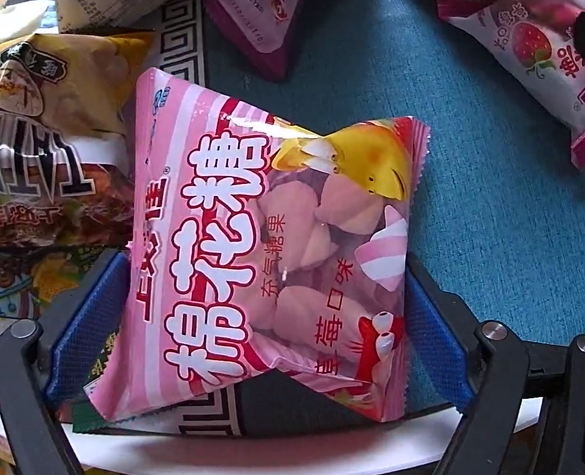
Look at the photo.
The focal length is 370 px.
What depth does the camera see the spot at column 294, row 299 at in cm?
8.2 centimetres

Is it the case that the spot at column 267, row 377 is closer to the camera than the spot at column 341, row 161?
No

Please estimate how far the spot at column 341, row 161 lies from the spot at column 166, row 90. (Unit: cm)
5.4 centimetres

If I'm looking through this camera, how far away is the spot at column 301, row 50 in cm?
15.7 centimetres

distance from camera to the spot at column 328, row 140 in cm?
8.7 centimetres

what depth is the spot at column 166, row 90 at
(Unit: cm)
9.4 centimetres

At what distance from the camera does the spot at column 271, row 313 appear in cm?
8.1 centimetres

